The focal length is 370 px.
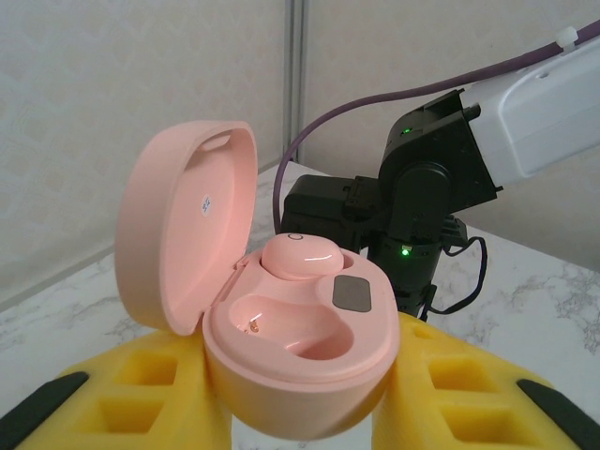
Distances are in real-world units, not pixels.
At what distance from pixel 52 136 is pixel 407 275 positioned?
0.450m

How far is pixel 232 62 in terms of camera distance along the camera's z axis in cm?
65.4

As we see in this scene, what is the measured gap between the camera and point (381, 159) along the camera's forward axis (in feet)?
2.571

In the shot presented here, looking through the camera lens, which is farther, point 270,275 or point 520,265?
point 520,265

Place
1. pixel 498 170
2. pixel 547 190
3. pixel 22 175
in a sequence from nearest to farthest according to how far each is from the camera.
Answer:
pixel 498 170 → pixel 22 175 → pixel 547 190

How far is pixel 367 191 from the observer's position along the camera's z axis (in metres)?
0.290

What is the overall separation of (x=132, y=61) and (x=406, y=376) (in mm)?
561

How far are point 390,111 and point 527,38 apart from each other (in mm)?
246

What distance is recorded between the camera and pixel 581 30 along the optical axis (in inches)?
7.89

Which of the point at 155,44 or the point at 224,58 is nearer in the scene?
the point at 155,44

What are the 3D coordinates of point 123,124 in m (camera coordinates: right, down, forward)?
(-0.250, -0.144, 0.525)

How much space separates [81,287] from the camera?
19.30 inches

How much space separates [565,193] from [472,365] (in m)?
0.685

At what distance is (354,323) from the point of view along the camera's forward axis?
72 mm

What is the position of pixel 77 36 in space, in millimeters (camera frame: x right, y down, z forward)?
(-261, -224, 432)

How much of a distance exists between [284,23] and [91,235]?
53.7 centimetres

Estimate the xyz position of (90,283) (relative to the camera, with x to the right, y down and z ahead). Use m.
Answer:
(-0.281, 0.080, 0.496)

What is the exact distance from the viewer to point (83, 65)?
0.450 m

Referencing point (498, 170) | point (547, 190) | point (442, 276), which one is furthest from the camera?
point (547, 190)

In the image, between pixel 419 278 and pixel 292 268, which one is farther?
pixel 419 278

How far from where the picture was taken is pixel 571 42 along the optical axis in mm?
199

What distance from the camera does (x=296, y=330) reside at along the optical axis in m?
0.076

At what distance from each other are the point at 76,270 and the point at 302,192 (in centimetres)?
40.8
